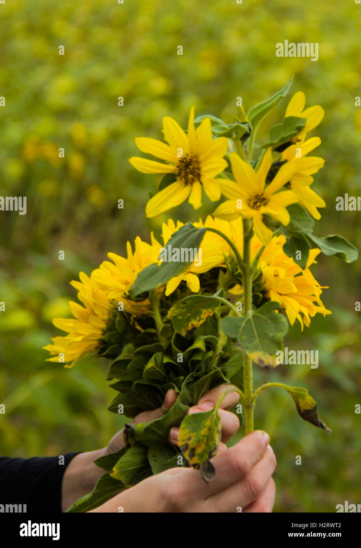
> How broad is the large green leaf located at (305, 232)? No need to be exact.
about 4 centimeters
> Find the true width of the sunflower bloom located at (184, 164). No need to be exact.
about 10 centimeters
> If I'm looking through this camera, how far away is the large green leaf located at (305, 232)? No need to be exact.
about 71 centimeters
